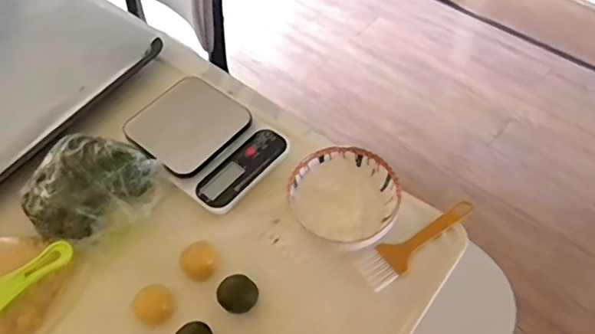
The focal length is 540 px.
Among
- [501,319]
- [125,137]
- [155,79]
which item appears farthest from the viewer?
[155,79]

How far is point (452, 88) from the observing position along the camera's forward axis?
1.694 m

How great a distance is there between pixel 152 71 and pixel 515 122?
4.043ft

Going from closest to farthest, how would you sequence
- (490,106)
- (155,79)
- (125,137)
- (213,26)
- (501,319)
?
(501,319) → (125,137) → (155,79) → (213,26) → (490,106)

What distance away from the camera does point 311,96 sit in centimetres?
166.9

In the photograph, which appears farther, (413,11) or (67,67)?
(413,11)

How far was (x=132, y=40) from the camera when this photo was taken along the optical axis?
0.749 m

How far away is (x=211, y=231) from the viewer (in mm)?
589

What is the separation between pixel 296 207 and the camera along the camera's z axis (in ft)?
1.819

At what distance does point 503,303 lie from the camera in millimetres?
536

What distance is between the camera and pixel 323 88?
5.575 feet

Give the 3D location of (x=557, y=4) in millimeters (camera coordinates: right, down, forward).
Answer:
(959, -600, 1975)

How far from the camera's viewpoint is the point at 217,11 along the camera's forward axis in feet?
3.484

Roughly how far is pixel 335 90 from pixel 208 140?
1.099 meters

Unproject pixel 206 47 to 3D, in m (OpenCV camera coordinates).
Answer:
(-0.181, -0.239, 1.067)

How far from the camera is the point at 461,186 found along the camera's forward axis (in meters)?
1.456

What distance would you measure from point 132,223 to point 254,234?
13.4 centimetres

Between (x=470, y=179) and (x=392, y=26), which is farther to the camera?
(x=392, y=26)

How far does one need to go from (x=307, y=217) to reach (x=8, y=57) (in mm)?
508

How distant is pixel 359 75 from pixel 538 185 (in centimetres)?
64.0

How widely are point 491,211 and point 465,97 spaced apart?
0.408m

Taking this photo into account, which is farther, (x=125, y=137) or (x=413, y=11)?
(x=413, y=11)

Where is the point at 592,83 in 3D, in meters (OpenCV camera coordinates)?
(0.917, -0.261, 1.667)
